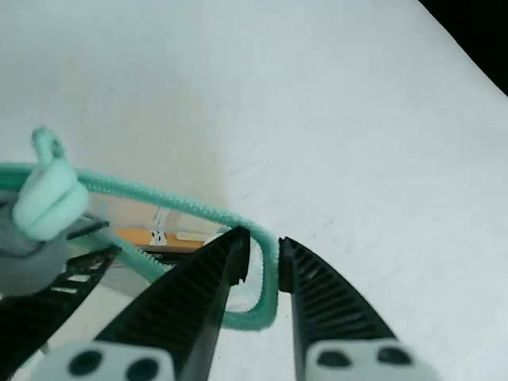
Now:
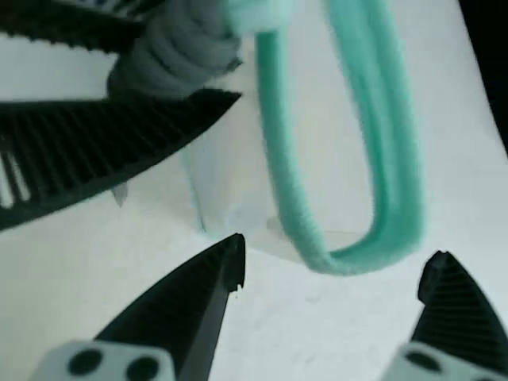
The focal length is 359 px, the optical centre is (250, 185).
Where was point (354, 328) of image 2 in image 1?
[441, 261]
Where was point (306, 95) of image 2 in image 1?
[323, 28]
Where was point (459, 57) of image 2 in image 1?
out of view
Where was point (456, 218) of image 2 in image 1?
out of view
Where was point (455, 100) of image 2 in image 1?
out of view
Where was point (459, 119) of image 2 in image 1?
out of view
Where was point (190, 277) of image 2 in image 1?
on the gripper
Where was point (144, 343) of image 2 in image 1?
on the gripper
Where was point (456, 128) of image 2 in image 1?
out of view
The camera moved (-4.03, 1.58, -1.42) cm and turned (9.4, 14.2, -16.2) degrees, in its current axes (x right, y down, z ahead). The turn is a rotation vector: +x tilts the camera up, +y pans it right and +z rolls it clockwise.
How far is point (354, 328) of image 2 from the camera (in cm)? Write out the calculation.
Match in image 1: (441, 261)
Lens distortion: small
With the camera's turn undone = (441, 261) rotated by (-9.4, -14.2, 16.2) degrees = (312, 353)
Disparity in x = 312 - 354 = -42 px
Pixels from centre = 312 - 250 = 62 px
Depth = (focal length * move right - pixels from centre * move ahead) / disparity = (359 * (-4.03) - 62 * (-1.42)) / (-42) = (-1446.77 - (-88.04)) / (-42) = -1358.73 / (-42) = 32.4 cm
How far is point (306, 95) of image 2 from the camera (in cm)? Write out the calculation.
Match in image 1: (323, 28)
Lens distortion: small
With the camera's turn undone = (323, 28) rotated by (-9.4, -14.2, 16.2) degrees = (262, 109)
Disparity in x = 262 - 306 = -44 px
Pixels from centre = 262 - 250 = 12 px
Depth = (focal length * move right - pixels from centre * move ahead) / disparity = (359 * (-4.03) - 12 * (-1.42)) / (-44) = (-1446.77 - (-17.04)) / (-44) = -1429.73 / (-44) = 32.5 cm
